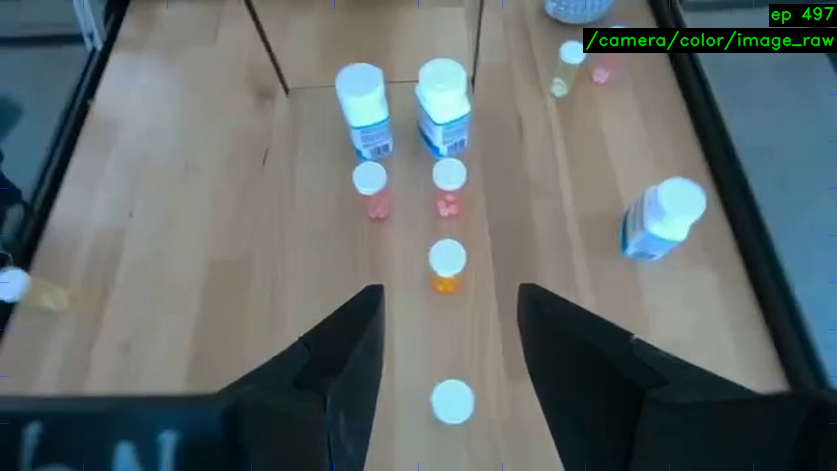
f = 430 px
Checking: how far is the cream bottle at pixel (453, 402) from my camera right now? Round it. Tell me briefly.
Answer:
Close to 27 cm.
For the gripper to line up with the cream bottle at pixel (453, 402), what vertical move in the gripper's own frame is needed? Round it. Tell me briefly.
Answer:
Estimate: 14 cm down.
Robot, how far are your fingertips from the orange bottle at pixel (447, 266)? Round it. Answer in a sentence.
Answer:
I estimate 20 cm.
